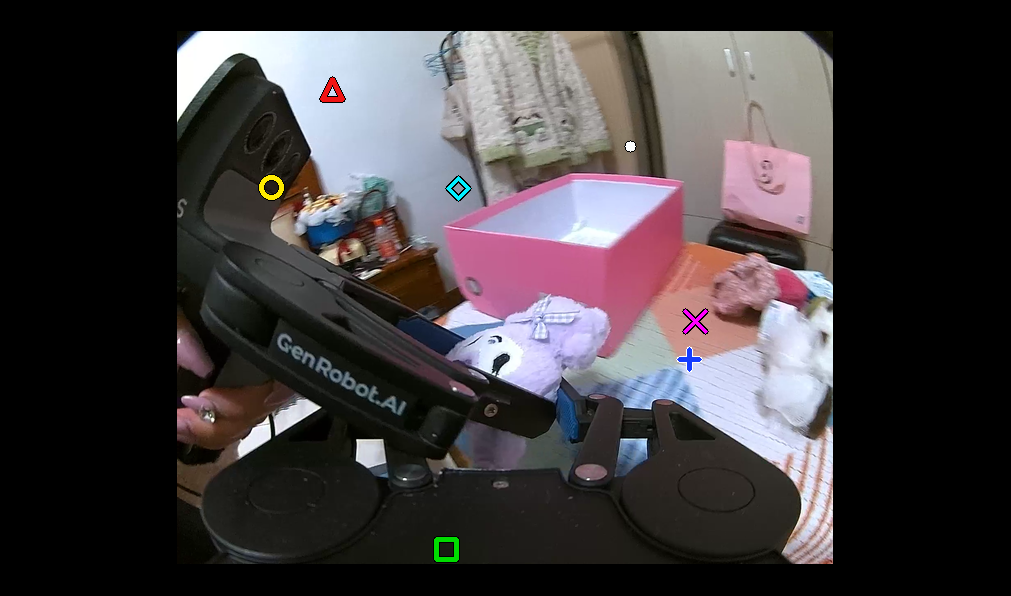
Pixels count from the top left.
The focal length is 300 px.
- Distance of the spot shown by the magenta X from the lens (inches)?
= 10.6
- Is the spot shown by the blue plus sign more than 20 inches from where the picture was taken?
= no
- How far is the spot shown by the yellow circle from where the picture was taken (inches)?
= 4.0
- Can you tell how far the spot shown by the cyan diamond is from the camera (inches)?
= 59.7
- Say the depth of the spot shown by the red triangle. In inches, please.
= 36.5
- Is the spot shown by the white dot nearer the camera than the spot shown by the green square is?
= no
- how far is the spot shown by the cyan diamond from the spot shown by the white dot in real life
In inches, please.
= 35.2
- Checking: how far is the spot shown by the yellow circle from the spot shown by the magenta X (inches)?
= 14.0
